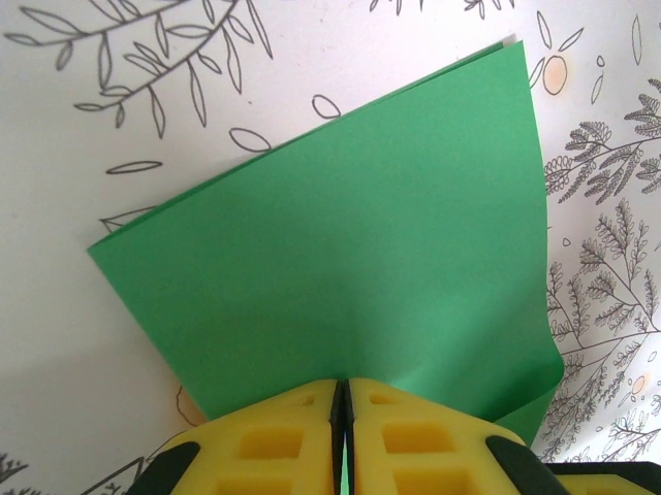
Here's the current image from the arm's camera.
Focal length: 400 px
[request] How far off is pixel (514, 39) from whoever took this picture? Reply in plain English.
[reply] 91 mm from the camera.
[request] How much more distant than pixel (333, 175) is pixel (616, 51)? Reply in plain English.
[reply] I'd say 31 mm.
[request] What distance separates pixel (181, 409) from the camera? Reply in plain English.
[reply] Estimated at 76 mm.
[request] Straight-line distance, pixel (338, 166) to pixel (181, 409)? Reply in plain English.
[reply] It's about 55 mm.
